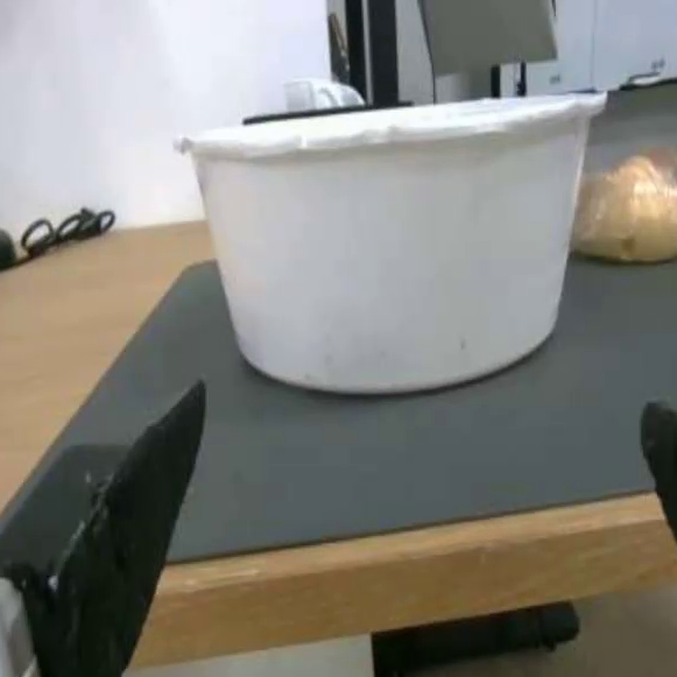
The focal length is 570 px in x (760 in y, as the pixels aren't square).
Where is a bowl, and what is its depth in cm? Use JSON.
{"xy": [390, 241], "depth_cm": 23.6}
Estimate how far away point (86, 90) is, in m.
0.718
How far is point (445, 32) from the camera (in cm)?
186.6
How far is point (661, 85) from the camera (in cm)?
274.3
